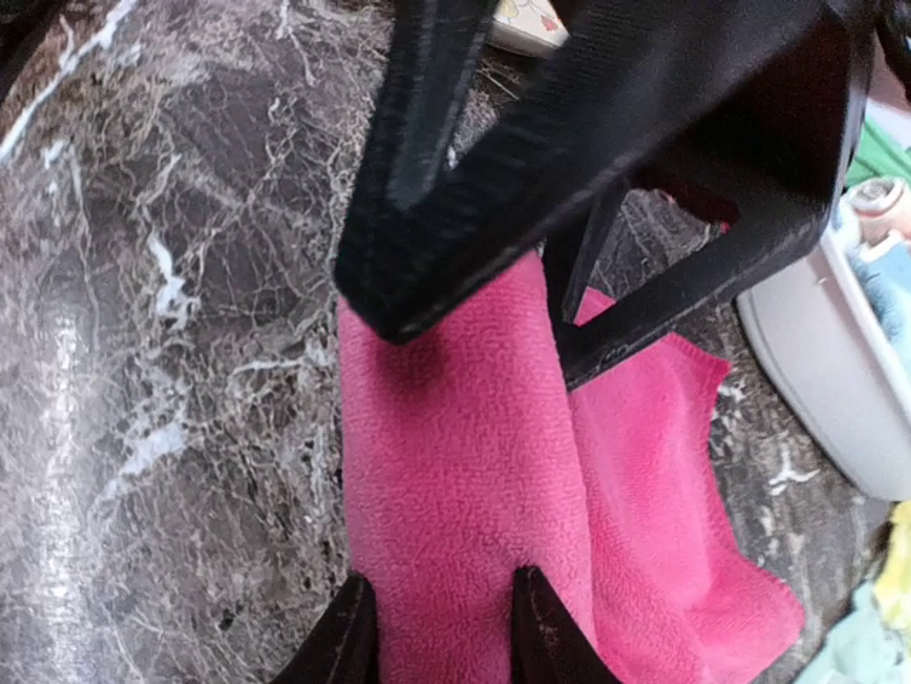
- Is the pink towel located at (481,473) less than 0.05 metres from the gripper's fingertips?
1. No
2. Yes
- 2
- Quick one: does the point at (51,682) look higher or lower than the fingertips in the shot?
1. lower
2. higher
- 1
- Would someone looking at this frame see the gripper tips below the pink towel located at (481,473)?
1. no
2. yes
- 2
